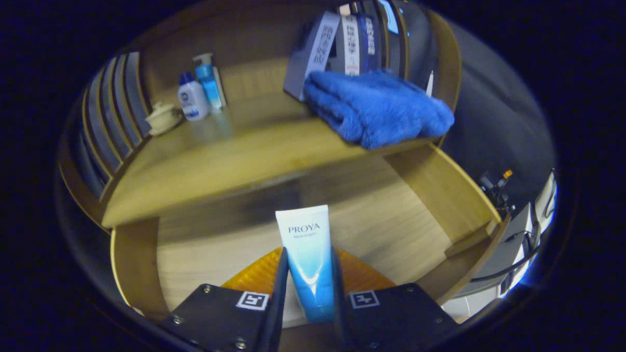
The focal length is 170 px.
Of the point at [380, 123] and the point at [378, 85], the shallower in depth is the point at [380, 123].
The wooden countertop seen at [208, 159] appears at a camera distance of 170 millimetres.
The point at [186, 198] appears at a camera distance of 127 millimetres.
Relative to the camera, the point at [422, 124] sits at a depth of 149 millimetres.
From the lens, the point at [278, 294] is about 67 millimetres away.
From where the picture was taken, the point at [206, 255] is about 190 millimetres away.
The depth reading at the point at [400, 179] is 287 millimetres.
